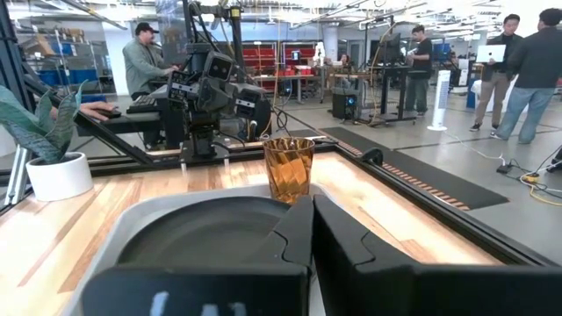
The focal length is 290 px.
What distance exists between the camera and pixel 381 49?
14.927 feet

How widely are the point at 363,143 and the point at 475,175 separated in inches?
54.86

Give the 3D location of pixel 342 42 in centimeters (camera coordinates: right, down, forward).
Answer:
(104.6, -208.4, 501.0)

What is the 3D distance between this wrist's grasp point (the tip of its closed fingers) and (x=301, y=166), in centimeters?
36.1

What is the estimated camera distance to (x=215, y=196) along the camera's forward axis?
0.531 metres

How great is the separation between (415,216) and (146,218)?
1.497ft

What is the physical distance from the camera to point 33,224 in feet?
1.576

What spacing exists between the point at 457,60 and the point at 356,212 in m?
5.576

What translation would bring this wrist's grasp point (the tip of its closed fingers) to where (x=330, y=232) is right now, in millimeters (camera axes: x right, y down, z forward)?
(2, 1, -34)

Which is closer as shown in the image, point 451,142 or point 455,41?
point 451,142

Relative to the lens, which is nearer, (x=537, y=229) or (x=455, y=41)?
(x=537, y=229)

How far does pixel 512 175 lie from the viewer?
2648 millimetres

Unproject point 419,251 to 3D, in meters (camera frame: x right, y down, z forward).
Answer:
(0.183, 0.123, 0.380)

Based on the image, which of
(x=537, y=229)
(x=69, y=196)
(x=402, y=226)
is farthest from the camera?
(x=537, y=229)

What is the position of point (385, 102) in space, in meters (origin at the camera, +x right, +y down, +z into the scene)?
(1.689, -0.958, 4.685)

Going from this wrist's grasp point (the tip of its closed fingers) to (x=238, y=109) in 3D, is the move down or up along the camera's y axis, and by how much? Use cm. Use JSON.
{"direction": "up", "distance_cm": 13.0}

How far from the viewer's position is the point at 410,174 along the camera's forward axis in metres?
2.743

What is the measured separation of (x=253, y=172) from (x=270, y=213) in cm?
24.7

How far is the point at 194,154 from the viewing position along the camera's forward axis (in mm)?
751

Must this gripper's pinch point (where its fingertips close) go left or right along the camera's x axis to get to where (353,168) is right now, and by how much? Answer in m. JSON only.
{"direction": "right", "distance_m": 0.159}

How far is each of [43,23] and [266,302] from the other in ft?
17.992

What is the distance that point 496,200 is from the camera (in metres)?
2.202

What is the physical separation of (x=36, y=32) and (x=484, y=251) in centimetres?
542.9

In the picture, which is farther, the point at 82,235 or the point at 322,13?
the point at 322,13

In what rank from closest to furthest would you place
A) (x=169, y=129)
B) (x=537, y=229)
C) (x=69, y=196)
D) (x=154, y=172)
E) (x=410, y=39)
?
1. (x=69, y=196)
2. (x=154, y=172)
3. (x=169, y=129)
4. (x=537, y=229)
5. (x=410, y=39)

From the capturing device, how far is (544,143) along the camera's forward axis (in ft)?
11.599

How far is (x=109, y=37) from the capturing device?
4258mm
